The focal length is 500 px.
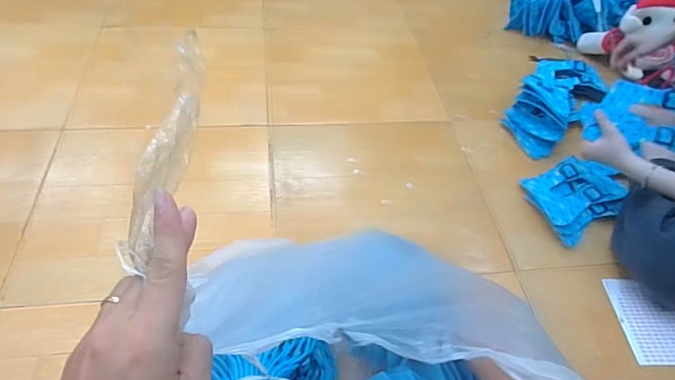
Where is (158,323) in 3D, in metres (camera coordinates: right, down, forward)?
(-0.086, 0.064, 0.240)

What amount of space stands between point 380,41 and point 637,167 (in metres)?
0.730

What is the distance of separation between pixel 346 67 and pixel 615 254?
2.392 feet

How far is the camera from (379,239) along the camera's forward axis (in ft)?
2.156

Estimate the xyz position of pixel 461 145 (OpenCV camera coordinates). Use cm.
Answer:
(26.4, -9.4, 105.1)

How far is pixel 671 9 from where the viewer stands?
4.017 ft

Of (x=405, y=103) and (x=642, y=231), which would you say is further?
(x=405, y=103)

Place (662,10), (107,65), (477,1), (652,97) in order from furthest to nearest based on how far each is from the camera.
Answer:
1. (477,1)
2. (662,10)
3. (107,65)
4. (652,97)

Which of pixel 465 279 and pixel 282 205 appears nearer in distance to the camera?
pixel 465 279

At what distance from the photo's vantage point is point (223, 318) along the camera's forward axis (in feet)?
1.190

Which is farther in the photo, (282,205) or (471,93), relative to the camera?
(471,93)

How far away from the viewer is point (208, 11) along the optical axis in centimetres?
135.9

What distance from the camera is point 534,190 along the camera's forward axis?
0.926m

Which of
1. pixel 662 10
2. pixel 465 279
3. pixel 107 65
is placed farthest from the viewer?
pixel 662 10

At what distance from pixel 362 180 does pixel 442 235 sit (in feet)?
0.610

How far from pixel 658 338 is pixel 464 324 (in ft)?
1.578

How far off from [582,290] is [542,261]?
0.253 ft

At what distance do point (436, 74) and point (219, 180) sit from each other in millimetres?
616

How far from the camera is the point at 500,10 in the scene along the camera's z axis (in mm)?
1455

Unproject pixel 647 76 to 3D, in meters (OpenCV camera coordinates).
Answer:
(0.813, -0.298, 1.290)

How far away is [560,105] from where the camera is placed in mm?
1018

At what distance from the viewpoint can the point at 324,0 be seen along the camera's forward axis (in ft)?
4.736

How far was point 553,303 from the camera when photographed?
810 millimetres
